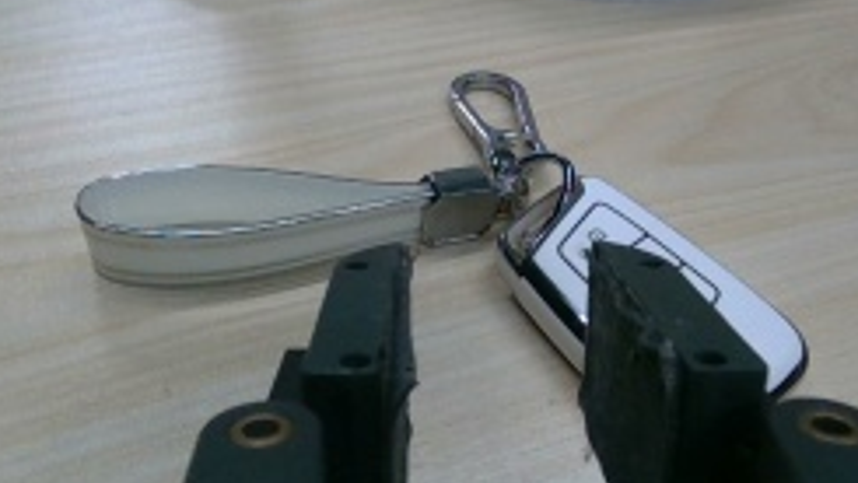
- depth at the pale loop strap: 153 mm
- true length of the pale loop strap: 86 mm
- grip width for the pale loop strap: 20 mm
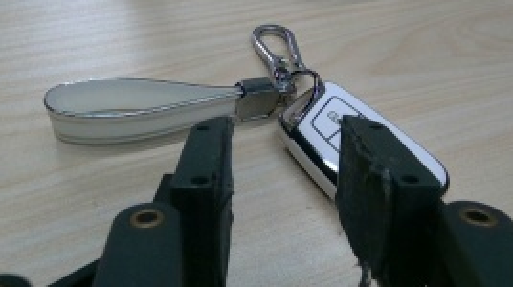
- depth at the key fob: 159 mm
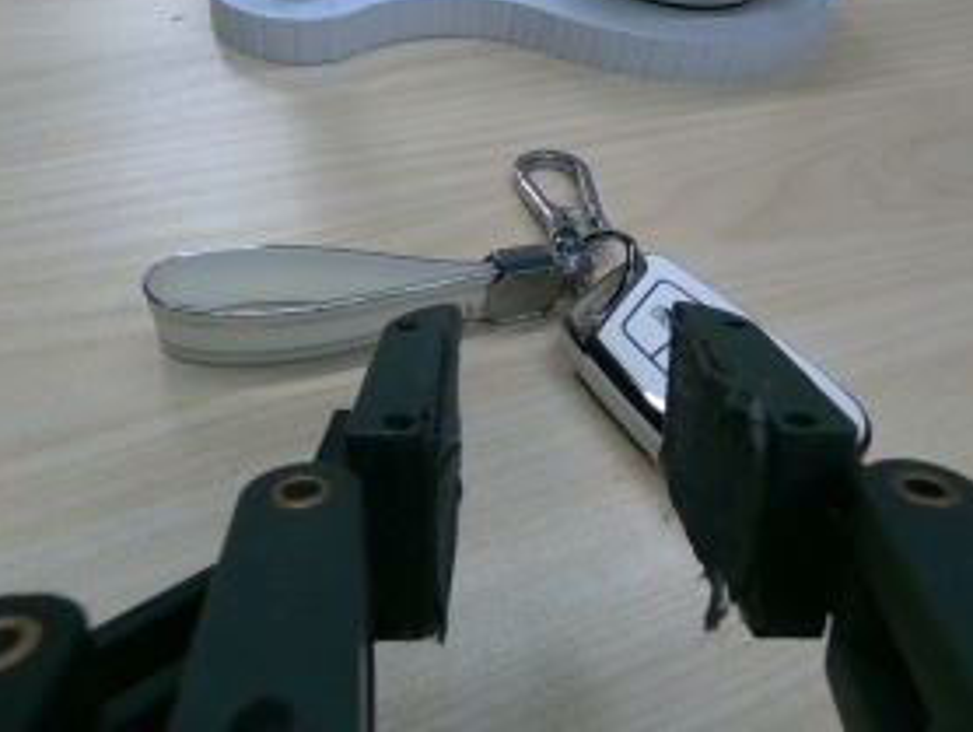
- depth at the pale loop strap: 155 mm
